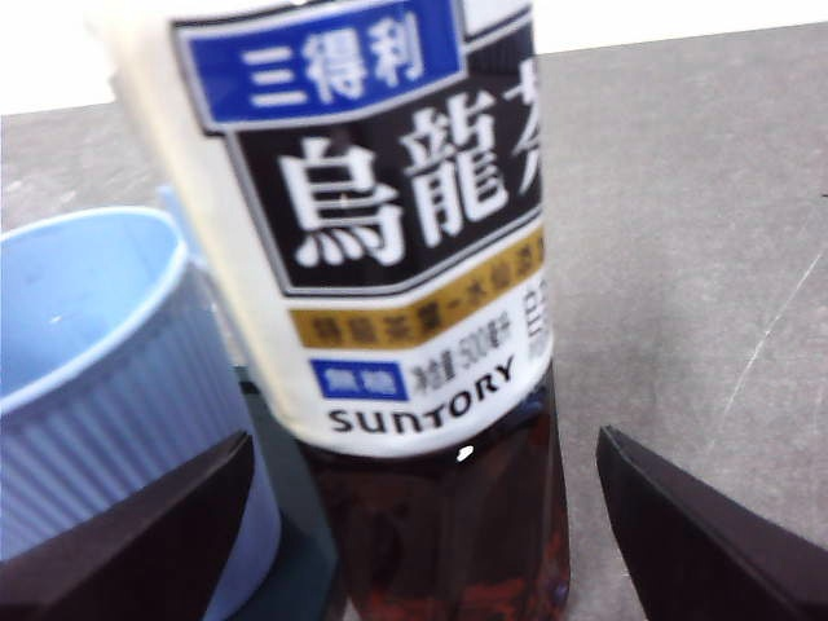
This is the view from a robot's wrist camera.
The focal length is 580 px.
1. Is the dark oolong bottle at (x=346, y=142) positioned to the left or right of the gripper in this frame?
Hmm, left.
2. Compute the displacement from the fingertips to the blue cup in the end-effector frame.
Approximately 6.2 cm left, 1.5 cm up and 0.1 cm forward.
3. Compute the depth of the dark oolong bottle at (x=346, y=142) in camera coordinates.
Roughly 7.2 cm from the viewpoint.
